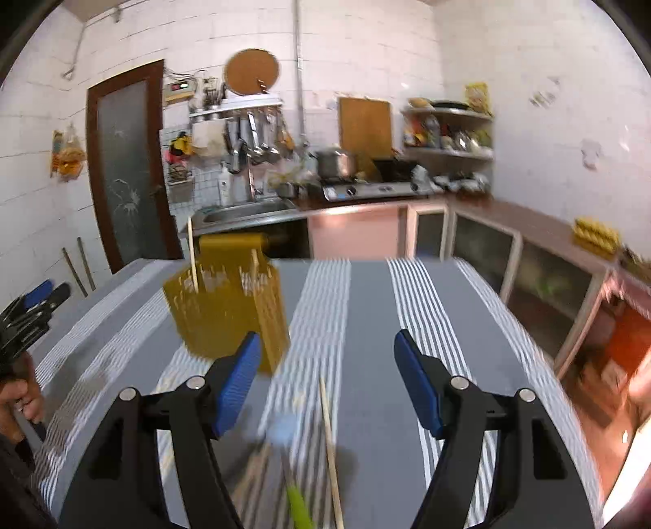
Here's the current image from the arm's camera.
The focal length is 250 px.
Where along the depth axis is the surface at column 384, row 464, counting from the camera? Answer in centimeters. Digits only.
18.6
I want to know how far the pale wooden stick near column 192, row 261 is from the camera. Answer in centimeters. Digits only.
33.8
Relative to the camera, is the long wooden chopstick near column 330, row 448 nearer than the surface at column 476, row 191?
yes
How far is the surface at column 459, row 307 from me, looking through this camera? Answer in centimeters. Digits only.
40.5
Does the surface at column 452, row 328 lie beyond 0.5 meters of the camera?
no
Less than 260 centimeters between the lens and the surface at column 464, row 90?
yes
